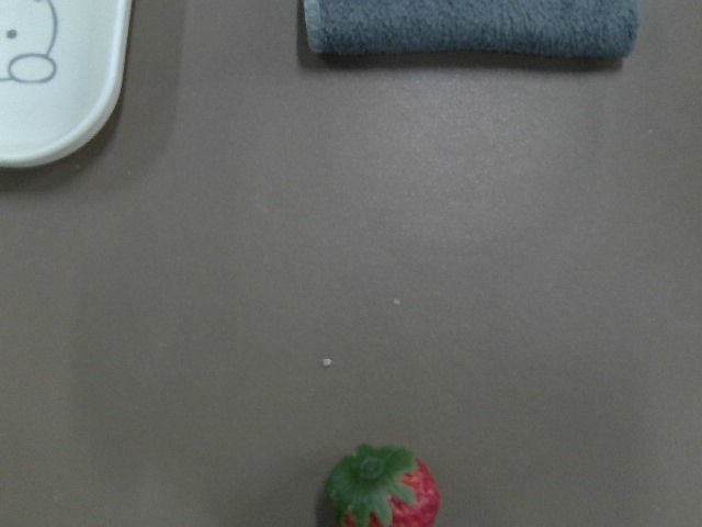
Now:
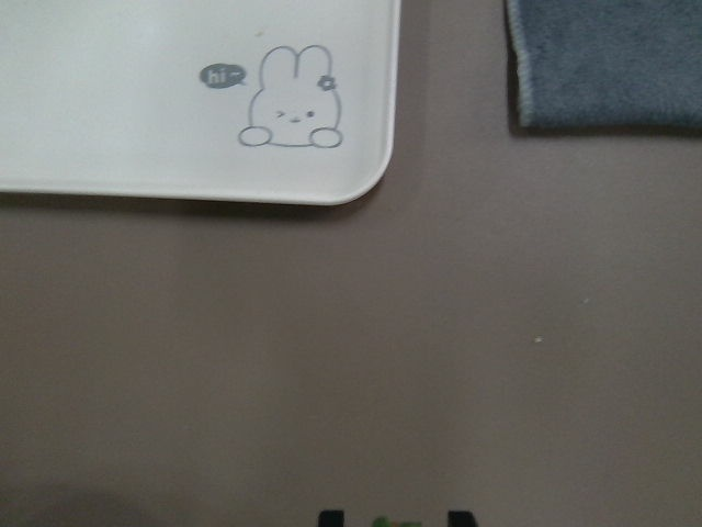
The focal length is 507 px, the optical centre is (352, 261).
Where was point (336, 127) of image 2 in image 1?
[48, 54]
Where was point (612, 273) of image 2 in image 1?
[437, 258]
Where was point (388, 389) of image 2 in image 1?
[111, 444]
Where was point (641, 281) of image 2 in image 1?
[475, 267]
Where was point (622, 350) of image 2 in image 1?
[450, 367]
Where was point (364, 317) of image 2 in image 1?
[79, 335]
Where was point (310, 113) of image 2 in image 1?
[12, 33]
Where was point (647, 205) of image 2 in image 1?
[484, 162]
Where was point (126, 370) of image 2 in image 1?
out of view
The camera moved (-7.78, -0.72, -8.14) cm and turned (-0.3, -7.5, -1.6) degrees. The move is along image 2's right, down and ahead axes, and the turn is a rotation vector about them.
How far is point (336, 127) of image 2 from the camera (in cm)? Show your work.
In image 1: (48, 54)
Lens distortion: small
Corrected for the turn = (48, 54) rotated by (0.3, 7.5, 1.6) degrees = (137, 57)
Disparity in x = 137 - 336 = -199 px
Pixels from centre = 137 - 352 = -215 px
Depth = (focal length · move right - pixels from centre · move ahead) / disparity = (507 · (-7.78) - (-215) · (-8.14)) / (-199) = (-3944.46 - 1750.1) / (-199) = -5694.56 / (-199) = 28.6 cm
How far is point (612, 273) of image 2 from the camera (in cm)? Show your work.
In image 1: (437, 258)
Lens distortion: small
Corrected for the turn = (437, 258) rotated by (0.3, 7.5, 1.6) degrees = (507, 259)
Disparity in x = 507 - 612 = -105 px
Pixels from centre = 507 - 352 = 155 px
Depth = (focal length · move right - pixels from centre · move ahead) / disparity = (507 · (-7.78) - 155 · (-8.14)) / (-105) = (-3944.46 - (-1261.7)) / (-105) = -2682.76 / (-105) = 25.6 cm
